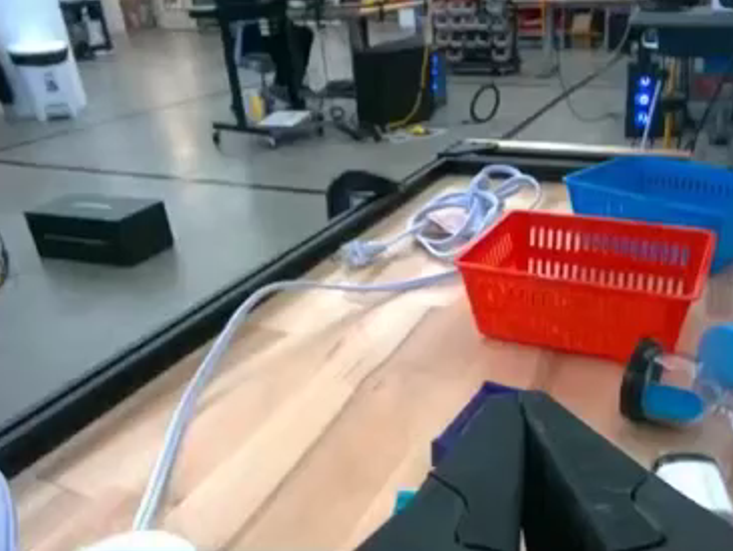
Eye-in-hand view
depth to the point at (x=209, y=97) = 554.1 centimetres
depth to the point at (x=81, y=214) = 296.1 centimetres
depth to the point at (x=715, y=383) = 30.6 centimetres
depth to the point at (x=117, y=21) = 586.0 centimetres
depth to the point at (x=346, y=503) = 30.9 centimetres
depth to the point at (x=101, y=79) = 609.8 centimetres
